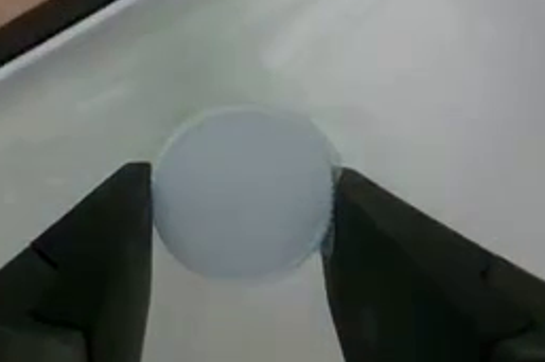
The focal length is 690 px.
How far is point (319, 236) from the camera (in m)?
0.097
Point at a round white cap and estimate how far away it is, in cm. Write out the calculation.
Position in the image: (236, 189)
Edges: (244, 104), (244, 280)
Size in the image = 280 - 104 = 176 px
Actual size ~ 2.5 cm
Distance from the camera = focal length * actual size / size in the image = 690 * 2.5 / 176 = 9.8 cm
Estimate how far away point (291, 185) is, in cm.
9.7
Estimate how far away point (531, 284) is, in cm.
6.6
